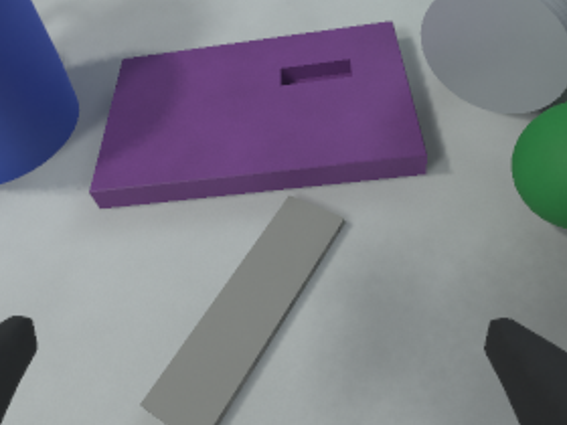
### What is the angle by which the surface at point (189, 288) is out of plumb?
About 90°.

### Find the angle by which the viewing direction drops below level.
About 54°.

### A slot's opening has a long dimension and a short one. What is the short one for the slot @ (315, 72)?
About 1.1 cm.

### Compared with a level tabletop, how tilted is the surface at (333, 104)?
About 0°.

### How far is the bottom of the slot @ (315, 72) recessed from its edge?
About 0.7 cm.

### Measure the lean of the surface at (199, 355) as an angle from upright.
About 90°.

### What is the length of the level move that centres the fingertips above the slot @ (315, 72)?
About 13.8 cm.

